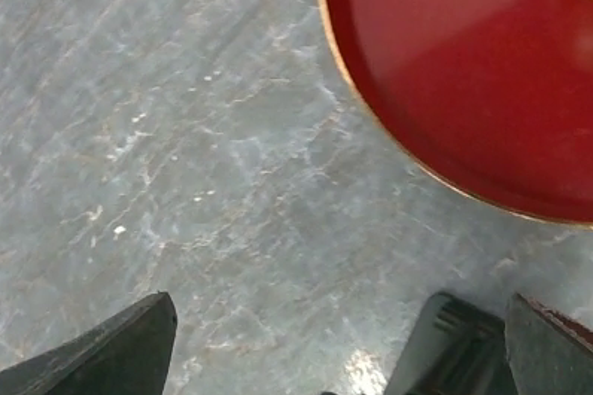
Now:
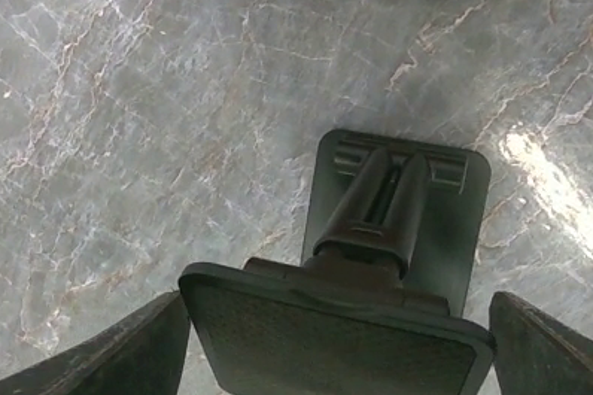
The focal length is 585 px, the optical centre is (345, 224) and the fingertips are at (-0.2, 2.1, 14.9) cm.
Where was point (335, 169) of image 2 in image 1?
[434, 325]
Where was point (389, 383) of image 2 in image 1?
out of view
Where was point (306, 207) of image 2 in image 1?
[403, 343]
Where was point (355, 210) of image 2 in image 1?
[439, 373]
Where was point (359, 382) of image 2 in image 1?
out of view
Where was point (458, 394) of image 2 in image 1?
out of view
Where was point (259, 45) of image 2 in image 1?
[402, 213]
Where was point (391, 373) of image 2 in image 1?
out of view
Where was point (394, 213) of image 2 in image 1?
[465, 387]
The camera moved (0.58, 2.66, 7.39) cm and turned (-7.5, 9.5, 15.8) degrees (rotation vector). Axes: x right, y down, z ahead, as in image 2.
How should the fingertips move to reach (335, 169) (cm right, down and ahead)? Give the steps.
Match in image 1: (434, 325)
Lens distortion: small
Corrected for the turn = (434, 325) rotated by (7.5, -9.5, -15.8) degrees = (350, 233)
Disparity in y = 233 - 169 = 64 px
Pixels from centre = 233 - 224 = 9 px
Depth = (focal length · move down - pixels from centre · move ahead) / disparity = (585 · 2.66 - 9 · 7.39) / 64 = (1556.1 - 66.51) / 64 = 1489.59 / 64 = 23.3 cm
Right of the camera = (x - centre x) · depth / focal length = (335 - 345) · 23.3 / 585 = -0.4 cm
Down from the camera = (y - centre y) · depth / focal length = (169 - 224) · 23.3 / 585 = -2.2 cm
Offset = (right, down, depth) - fingertips = (-0.4, -2.2, 23.3) - (-0.2, 2.1, 14.9) = (-0.2, -4.3, 8.4) cm
Between the fingers? no
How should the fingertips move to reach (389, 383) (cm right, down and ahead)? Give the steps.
Match in image 1: out of view, so can't triangulate
Estimated depth ≈ 13.5 cm
Right of the camera = (x - centre x) · depth / focal length = (389 - 345) · 13.5 / 585 = 1.0 cm
Down from the camera = (y - centre y) · depth / focal length = (383 - 224) · 13.5 / 585 = 3.7 cm
Offset = (right, down, depth) - fingertips = (1.0, 3.7, 13.5) - (-0.2, 2.1, 14.9) = (1.2, 1.6, -1.4) cm
Between the fingers? yes
